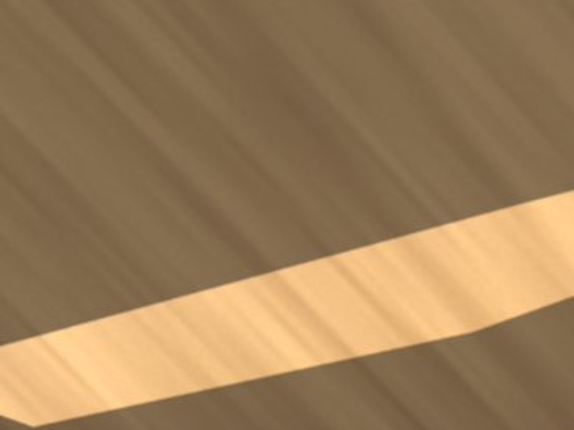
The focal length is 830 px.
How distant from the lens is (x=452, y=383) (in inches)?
4.13

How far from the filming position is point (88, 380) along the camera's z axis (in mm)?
102

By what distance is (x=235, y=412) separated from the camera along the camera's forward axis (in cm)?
10.4

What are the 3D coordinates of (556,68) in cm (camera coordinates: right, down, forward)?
(3.0, -1.7, 10.1)

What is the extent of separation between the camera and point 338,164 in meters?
0.101

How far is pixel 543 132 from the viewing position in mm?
102

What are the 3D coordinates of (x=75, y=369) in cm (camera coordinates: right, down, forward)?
(-2.7, 2.0, 10.1)

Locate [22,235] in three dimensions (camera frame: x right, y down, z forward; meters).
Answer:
(-0.033, 0.002, 0.099)

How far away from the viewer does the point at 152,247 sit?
10.0cm

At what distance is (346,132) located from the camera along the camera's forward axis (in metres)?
0.100

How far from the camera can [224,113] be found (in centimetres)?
9.9

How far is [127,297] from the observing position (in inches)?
3.97
